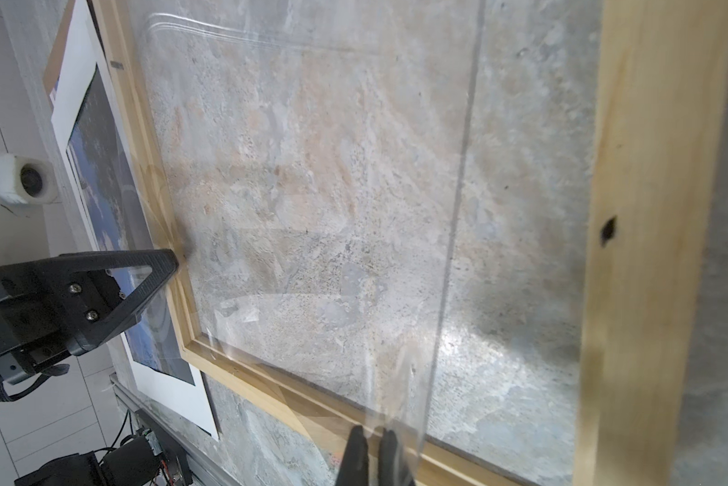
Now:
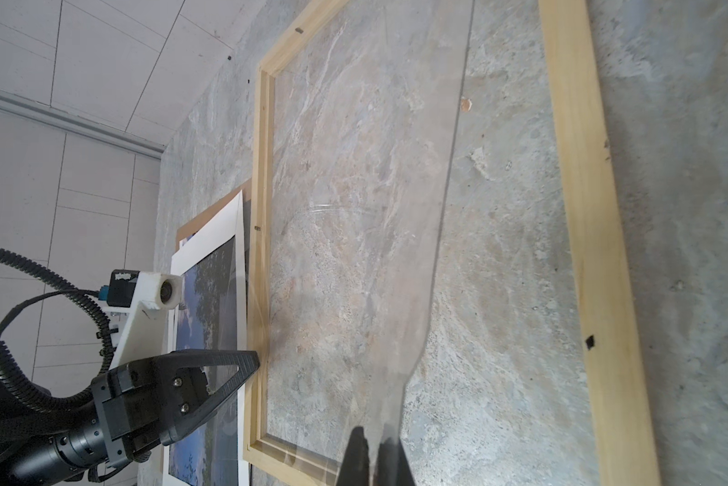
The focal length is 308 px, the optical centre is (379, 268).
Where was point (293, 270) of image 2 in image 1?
[174, 97]
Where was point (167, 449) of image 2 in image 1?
[125, 339]
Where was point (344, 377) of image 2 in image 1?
[261, 235]
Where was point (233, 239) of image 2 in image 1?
[97, 71]
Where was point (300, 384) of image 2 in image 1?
[218, 253]
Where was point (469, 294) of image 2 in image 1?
[409, 61]
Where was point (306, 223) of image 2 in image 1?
[169, 11]
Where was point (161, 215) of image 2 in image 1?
[21, 63]
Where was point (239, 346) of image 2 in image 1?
[148, 226]
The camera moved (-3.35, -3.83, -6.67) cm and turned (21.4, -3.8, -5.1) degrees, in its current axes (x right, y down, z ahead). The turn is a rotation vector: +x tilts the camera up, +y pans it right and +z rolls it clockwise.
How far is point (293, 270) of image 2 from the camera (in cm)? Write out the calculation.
In image 1: (174, 97)
Lens distortion: small, but non-square pixels can throw off triangulation
Depth by eye: about 32.7 cm
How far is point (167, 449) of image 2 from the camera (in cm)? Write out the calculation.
In image 1: (125, 339)
Lens distortion: small, but non-square pixels can throw off triangulation
Depth by eye: about 52.9 cm
